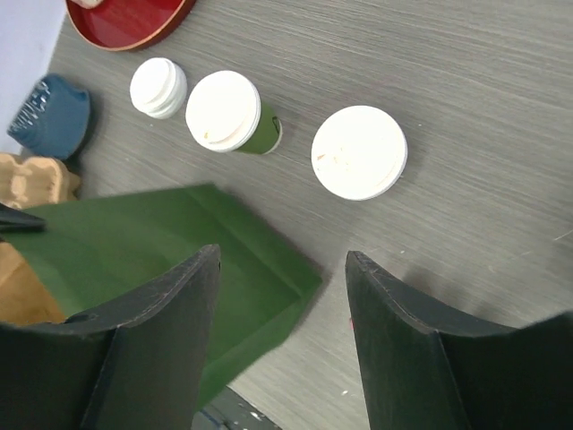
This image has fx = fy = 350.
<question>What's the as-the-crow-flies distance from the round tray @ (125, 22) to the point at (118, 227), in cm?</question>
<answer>44 centimetres</answer>
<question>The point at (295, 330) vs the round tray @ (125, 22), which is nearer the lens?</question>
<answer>the point at (295, 330)</answer>
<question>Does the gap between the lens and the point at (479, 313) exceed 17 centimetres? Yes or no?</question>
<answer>yes</answer>
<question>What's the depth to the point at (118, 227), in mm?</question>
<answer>327 millimetres</answer>
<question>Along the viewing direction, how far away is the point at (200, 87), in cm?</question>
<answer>40 centimetres</answer>
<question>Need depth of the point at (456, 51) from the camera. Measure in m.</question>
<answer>0.40 metres</answer>
